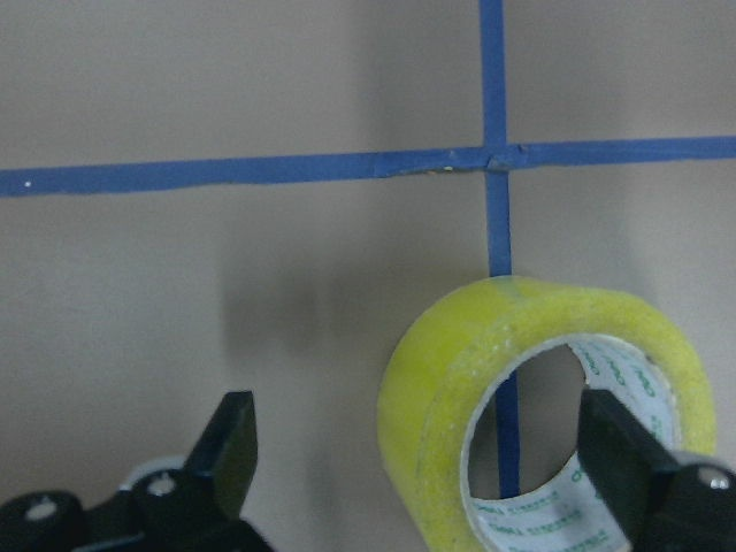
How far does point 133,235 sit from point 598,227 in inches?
7.18

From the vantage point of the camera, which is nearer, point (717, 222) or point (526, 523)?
point (526, 523)

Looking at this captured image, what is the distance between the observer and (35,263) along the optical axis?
0.588ft

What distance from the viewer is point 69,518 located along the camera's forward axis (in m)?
0.093

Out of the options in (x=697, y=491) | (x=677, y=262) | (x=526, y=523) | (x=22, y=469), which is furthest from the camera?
(x=677, y=262)

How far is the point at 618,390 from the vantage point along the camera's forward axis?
0.210 metres

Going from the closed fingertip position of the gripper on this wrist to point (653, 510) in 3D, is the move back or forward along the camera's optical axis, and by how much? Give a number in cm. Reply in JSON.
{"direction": "back", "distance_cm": 5.4}

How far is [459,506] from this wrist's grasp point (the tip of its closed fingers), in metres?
0.037

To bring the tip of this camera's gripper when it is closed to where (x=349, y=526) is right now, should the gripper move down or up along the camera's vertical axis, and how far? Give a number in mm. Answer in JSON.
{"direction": "down", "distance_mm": 60}

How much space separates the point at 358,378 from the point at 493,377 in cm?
6.0

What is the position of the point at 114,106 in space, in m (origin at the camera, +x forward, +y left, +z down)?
(0.181, 0.089, -0.057)

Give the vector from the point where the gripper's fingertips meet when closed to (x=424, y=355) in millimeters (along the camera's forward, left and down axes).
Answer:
(24, -5, -11)

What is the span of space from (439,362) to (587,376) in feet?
0.296

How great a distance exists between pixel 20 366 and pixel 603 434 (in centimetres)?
18.2

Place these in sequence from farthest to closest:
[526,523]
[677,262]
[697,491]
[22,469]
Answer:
[677,262] > [526,523] > [22,469] > [697,491]

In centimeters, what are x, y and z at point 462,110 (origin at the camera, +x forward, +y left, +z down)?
(21.0, -3.3, -6.4)

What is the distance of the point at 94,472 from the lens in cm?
18.8

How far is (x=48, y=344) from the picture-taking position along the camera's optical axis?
0.182 metres

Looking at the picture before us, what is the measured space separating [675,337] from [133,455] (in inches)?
7.57

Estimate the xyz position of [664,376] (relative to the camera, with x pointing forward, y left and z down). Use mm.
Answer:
(182, -97, 35)

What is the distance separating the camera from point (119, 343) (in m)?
0.187

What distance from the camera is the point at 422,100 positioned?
20.6 cm

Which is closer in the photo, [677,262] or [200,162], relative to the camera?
[200,162]

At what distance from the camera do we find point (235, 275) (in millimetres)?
194

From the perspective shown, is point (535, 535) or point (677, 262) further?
point (677, 262)

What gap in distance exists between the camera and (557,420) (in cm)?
22.9

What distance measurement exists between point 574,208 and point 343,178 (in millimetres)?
98
